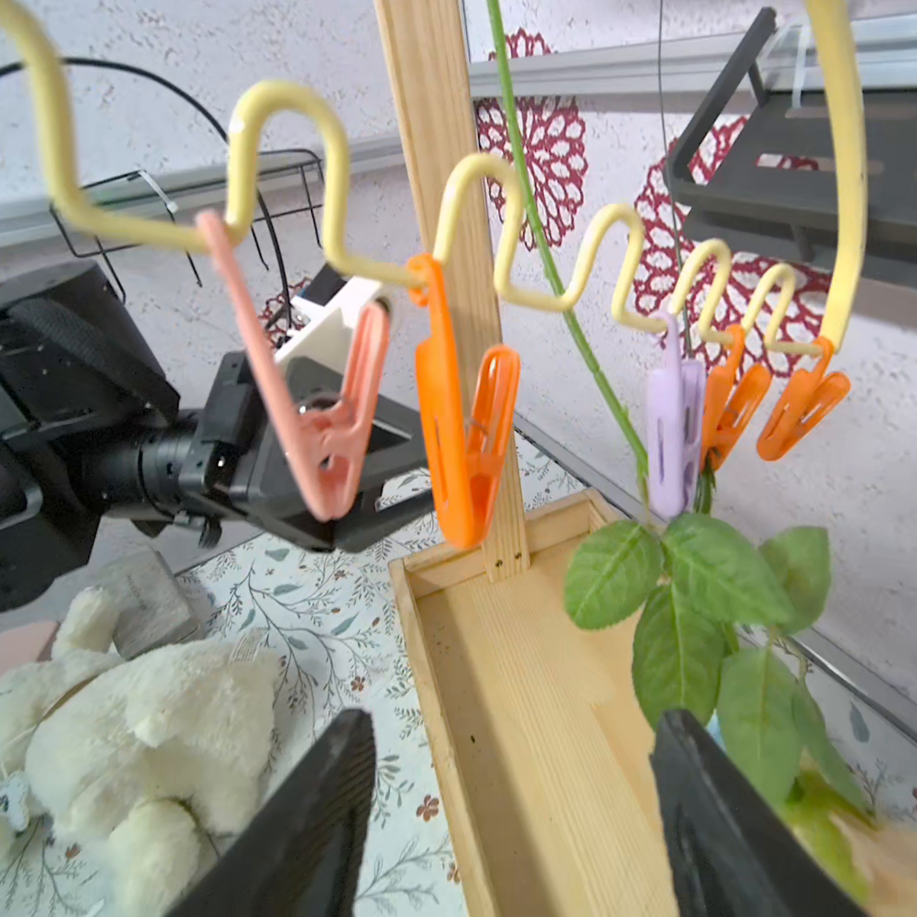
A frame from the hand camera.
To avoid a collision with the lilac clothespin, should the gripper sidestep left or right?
left
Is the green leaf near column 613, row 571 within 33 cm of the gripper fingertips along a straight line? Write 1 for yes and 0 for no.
1
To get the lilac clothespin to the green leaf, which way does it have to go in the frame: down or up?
down
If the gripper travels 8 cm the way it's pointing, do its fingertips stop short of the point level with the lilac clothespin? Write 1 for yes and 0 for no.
1
